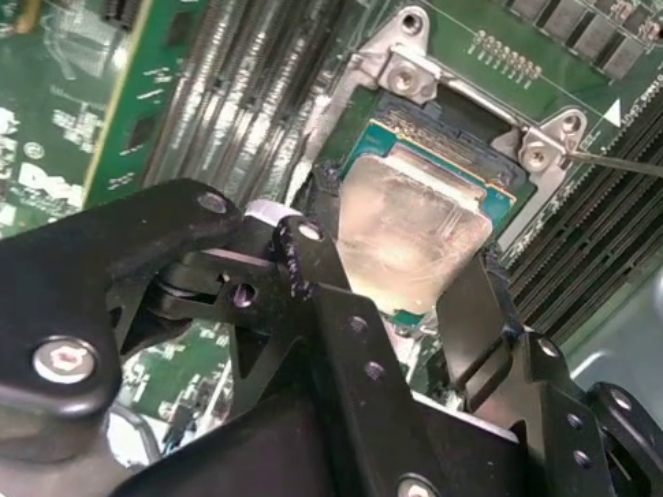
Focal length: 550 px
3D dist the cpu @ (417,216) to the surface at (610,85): 7.0 centimetres
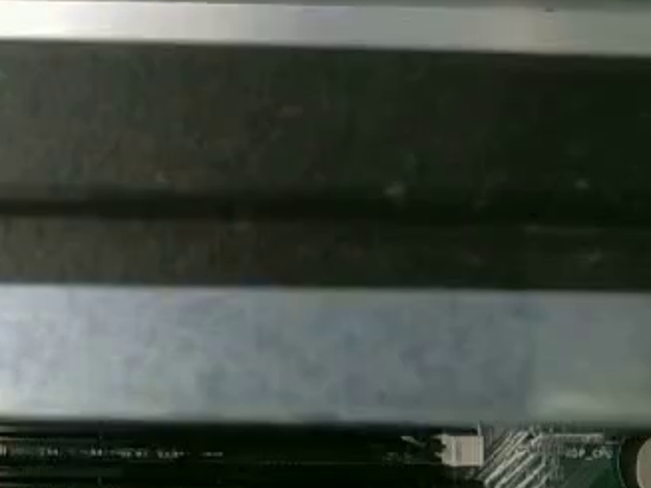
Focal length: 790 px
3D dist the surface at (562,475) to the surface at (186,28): 15.0 centimetres
